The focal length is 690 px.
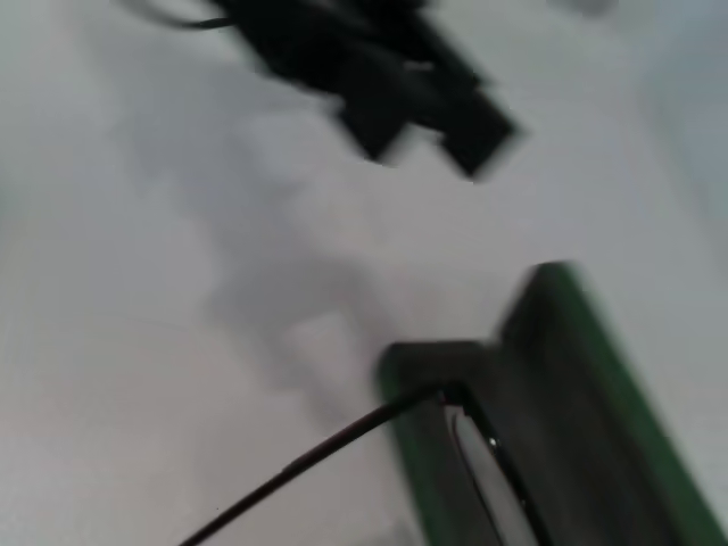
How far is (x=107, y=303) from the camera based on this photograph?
277mm

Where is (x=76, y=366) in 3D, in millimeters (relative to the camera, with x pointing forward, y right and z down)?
(258, -110, 34)

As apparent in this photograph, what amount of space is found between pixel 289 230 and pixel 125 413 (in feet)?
0.391

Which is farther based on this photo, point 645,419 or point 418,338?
point 418,338

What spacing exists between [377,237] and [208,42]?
14.7 cm

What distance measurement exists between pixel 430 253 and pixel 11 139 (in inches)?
8.04

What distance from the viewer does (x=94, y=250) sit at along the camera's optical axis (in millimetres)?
288

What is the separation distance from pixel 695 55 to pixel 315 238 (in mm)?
413

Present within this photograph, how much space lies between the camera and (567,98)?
536mm

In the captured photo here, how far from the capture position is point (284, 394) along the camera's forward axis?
0.285 metres

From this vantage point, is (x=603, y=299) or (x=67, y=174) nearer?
(x=67, y=174)

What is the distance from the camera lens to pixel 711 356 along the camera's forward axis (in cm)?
42.6

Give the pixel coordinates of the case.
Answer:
[569, 411]

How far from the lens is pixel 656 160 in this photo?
0.543m

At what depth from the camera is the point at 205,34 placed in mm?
390

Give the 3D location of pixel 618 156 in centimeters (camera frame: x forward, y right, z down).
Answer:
(51.9, 18.4, -8.9)

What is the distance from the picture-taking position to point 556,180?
1.517 ft

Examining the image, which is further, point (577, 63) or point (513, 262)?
point (577, 63)
